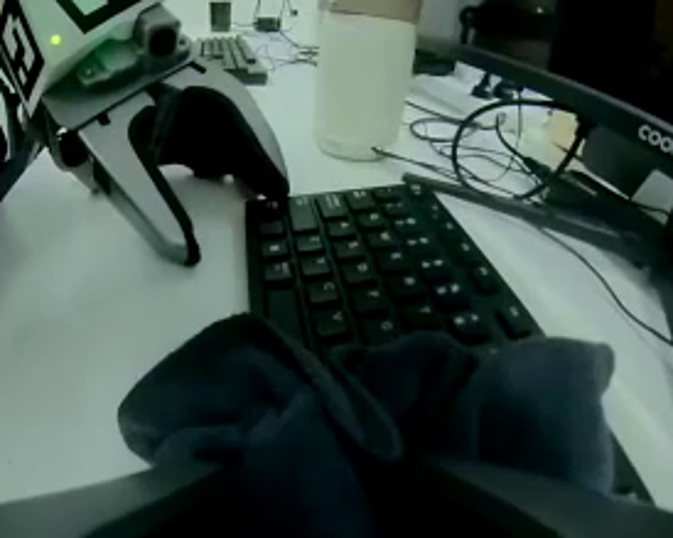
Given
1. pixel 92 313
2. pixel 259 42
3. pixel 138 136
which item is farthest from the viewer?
pixel 259 42

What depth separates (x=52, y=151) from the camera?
0.179 meters

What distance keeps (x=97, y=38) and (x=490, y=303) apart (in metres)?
0.237

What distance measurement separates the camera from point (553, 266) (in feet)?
0.774

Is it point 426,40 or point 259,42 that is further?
point 259,42

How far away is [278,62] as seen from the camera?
0.672 meters

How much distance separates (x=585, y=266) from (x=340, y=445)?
238 mm

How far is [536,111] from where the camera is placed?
53.9cm

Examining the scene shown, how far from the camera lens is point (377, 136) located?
1.075 ft

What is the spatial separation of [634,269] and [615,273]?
0.027 metres

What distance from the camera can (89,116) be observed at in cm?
16.6

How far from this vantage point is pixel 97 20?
0.147m

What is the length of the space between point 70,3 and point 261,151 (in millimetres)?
139

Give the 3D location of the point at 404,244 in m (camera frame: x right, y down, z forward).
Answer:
(0.037, -0.013, 0.198)

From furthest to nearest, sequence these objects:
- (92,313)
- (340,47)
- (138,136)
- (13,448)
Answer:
(340,47)
(138,136)
(92,313)
(13,448)

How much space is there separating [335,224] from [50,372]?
0.166 m

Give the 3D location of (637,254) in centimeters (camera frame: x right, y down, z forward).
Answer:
(21.9, -1.0, 22.9)

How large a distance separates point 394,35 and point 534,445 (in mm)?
299

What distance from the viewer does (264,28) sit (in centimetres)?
105.6

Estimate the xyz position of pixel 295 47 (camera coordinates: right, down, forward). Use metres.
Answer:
(-0.096, -0.544, 0.822)

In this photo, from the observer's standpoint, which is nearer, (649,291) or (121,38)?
(121,38)

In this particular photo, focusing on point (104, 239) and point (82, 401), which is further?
point (104, 239)

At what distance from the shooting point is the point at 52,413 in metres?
0.127
